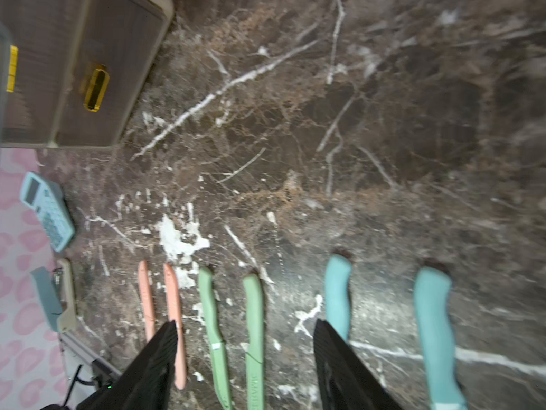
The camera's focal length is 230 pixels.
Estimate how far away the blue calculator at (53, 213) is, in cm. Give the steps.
Real span ≈ 15.5 cm
Edge pixels: (27, 173), (70, 238)
Apparent span = sqrt((70 - 27)^2 + (238 - 173)^2) = 78 px
Depth = focal length * real span / apparent span = 230 * 15.5 / 78 = 45.7 cm
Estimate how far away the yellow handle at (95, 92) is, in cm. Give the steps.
Real span ≈ 5.4 cm
Edge pixels: (89, 110), (104, 66)
Apparent span = sqrt((104 - 89)^2 + (110 - 66)^2) = 46 px
Depth = focal length * real span / apparent span = 230 * 5.4 / 46 = 27.0 cm
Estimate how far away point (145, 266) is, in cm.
34.7
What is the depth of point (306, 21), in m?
0.180
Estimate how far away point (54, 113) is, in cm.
25.9
